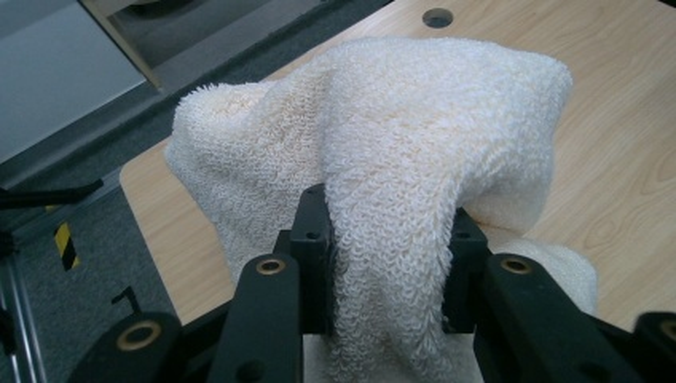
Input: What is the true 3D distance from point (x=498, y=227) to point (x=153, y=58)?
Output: About 176.5 cm
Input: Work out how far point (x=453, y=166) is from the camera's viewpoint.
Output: About 8.0 cm
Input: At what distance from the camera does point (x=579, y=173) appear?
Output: About 41.0 cm
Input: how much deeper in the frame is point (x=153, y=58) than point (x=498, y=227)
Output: About 140.7 cm
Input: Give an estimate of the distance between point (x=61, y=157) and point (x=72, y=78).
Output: About 31.2 cm
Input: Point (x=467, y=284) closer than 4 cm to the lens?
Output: No
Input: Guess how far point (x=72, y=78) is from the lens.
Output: About 119.9 cm
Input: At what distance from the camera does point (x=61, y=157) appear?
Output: About 131.0 cm
